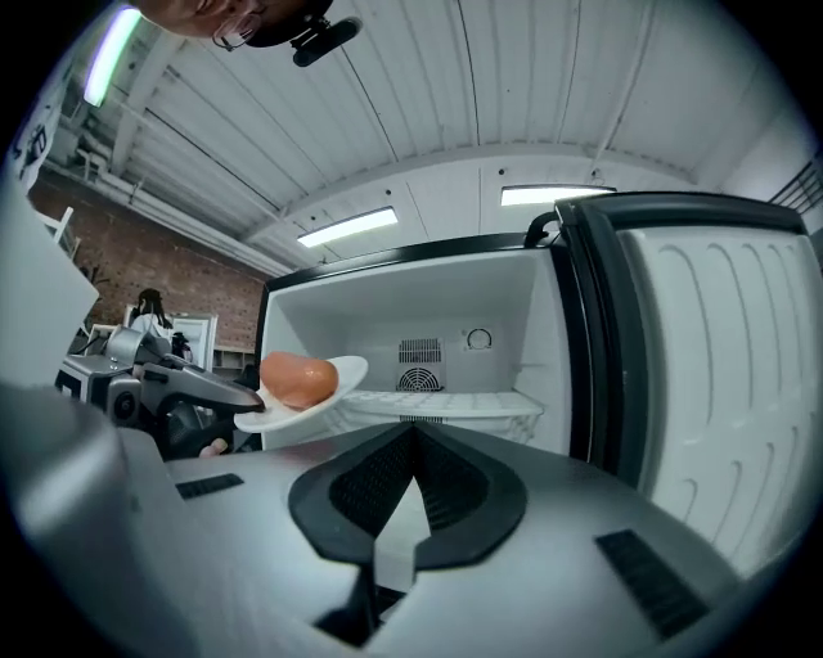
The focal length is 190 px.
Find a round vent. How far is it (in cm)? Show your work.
Location: (416, 381)
Endpoints: (400, 379), (436, 379)
Span in the image = 436 - 400 = 36 px
Real span ~ 7.2 cm
Distance from the camera = focal length * real span / span in the image = 190 * 7.2 / 36 = 38.0 cm
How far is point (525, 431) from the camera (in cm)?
22.3
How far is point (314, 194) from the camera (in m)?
1.711
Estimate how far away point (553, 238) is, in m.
0.156
